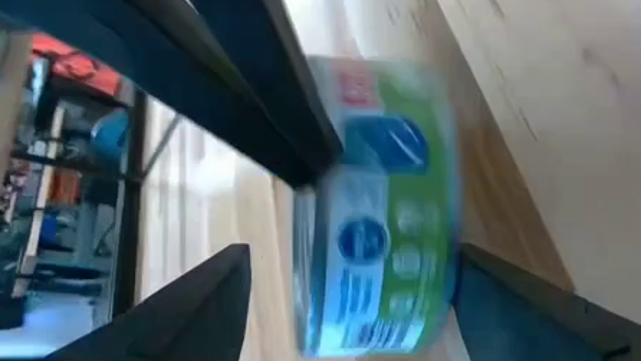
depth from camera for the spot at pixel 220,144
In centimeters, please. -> 32.2 cm
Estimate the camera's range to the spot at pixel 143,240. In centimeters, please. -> 44.6 cm
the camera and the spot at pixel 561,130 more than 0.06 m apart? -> Yep
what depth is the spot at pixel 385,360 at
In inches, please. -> 6.0 in
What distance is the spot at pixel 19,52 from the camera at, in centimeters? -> 31.0 cm
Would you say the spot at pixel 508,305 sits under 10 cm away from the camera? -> Yep
